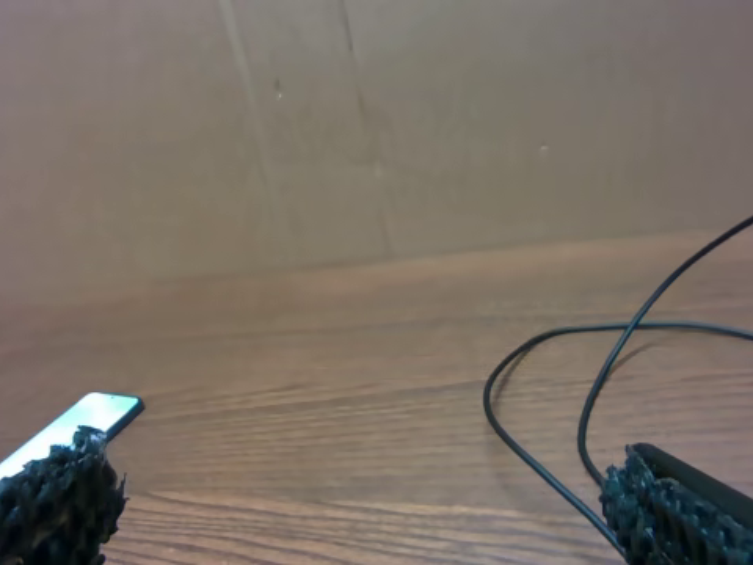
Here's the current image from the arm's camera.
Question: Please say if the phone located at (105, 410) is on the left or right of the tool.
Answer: left

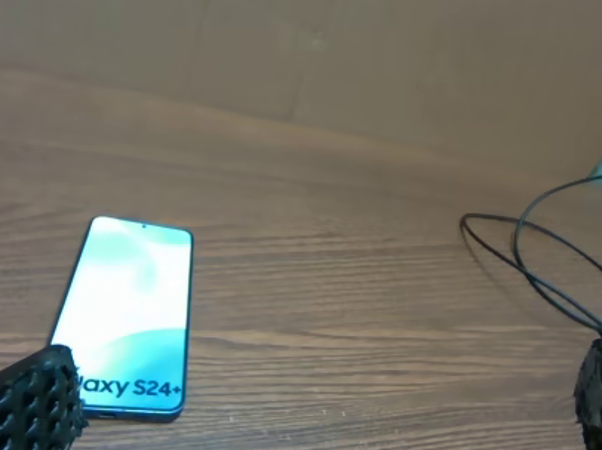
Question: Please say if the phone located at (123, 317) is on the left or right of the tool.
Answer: left

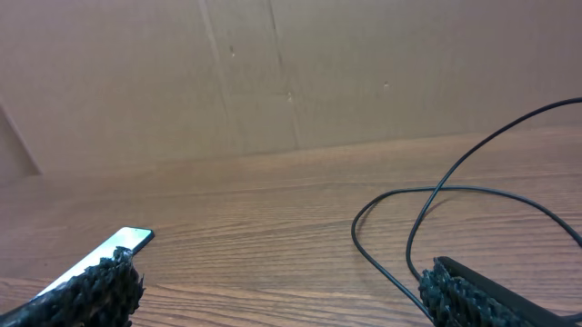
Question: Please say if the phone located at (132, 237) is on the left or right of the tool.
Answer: left

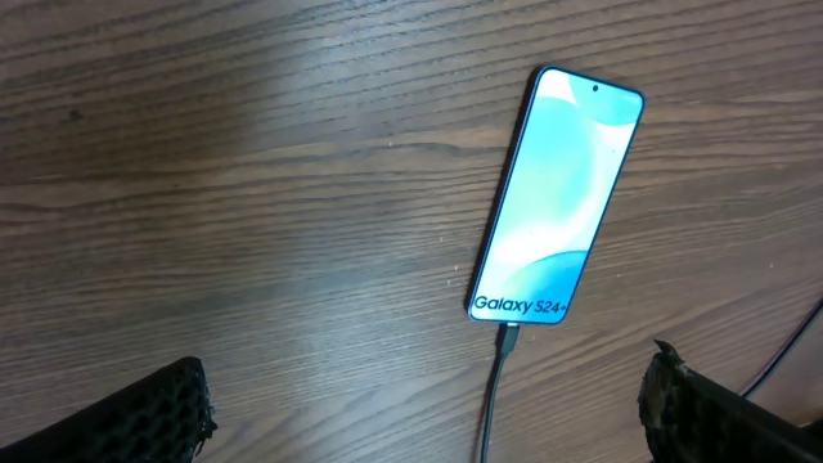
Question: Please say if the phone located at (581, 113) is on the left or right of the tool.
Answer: right

